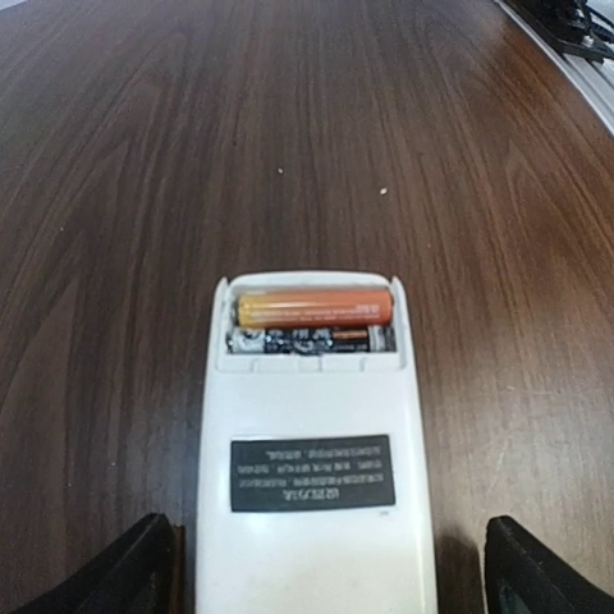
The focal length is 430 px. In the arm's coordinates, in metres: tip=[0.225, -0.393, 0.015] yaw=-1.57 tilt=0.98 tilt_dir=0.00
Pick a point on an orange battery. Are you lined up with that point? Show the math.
Orange battery: pixel (301, 307)
Spot straight below the gripper: (329, 542)
Gap right in the picture ≈ -0.008 m
Gap up in the picture ≈ 0.061 m
Picture right, in the arm's axes = (cos(yaw), sin(yaw)) = (cos(-1.57), sin(-1.57)) = (0.001, -1.000)
Picture up, in the arm's axes = (-sin(yaw), cos(yaw)) = (1.000, 0.001)
Move = gap right * picture right + gap up * picture up = -0.008 * (0.001, -1.000) + 0.061 * (1.000, 0.001) = (0.061, 0.008) m
Target = tip + move = (0.225, -0.393) + (0.061, 0.008) = (0.286, -0.385) m
Length of the move = sqrt(0.061^2 + 0.008^2) = 0.062 m
Lined up (within 0.02 m)? 0.062 >= 0.02, so no
